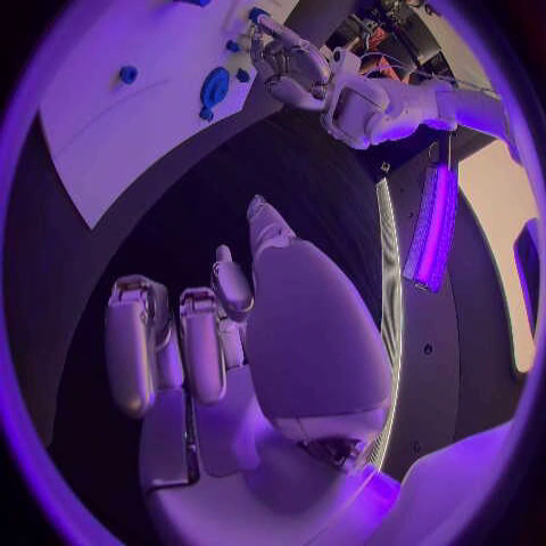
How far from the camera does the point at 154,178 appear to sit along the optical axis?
0.215 metres

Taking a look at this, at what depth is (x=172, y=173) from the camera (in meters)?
0.264

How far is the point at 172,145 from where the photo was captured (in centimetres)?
19.7

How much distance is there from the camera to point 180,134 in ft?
0.651

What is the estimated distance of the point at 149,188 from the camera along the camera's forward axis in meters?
0.218

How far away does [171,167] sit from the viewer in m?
0.248
